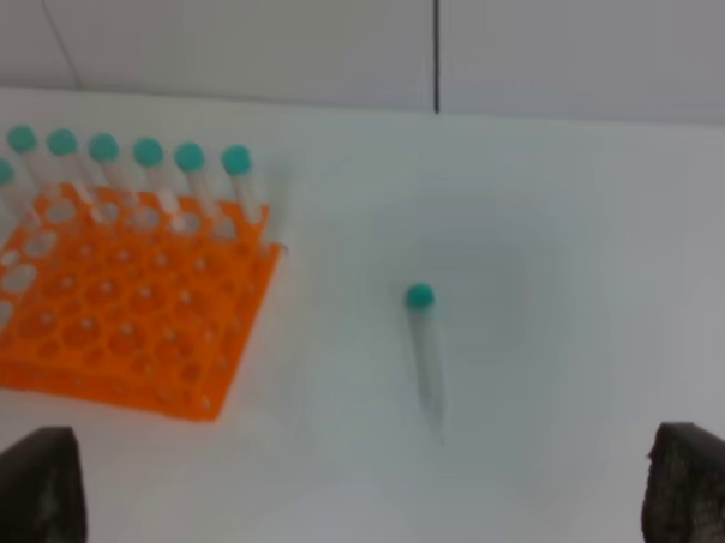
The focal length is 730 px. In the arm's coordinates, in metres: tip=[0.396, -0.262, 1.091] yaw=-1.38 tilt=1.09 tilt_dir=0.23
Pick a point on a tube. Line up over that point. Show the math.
Tube: at (425, 347)
Spot straight below the gripper: below the image
Error right in the image ≈ 0.047 m
Error up in the image ≈ 0.261 m
Image right, in the arm's axes = (cos(yaw), sin(yaw)) = (cos(-1.38), sin(-1.38)) = (0.190, -0.982)
Image up, in the arm's axes = (-sin(yaw), cos(yaw)) = (0.982, 0.190)
Move = error right · image right + error up · image up = 0.047 · (0.190, -0.982) + 0.261 · (0.982, 0.190) = (0.265, 0.003) m
New position = tip + move = (0.396, -0.262) + (0.265, 0.003) = (0.661, -0.259) m
Distance to move = √(0.265² + 0.003²) = 0.265 m
Lined up before the move (within 0.02 m)? 0.265 ≥ 0.02, so no
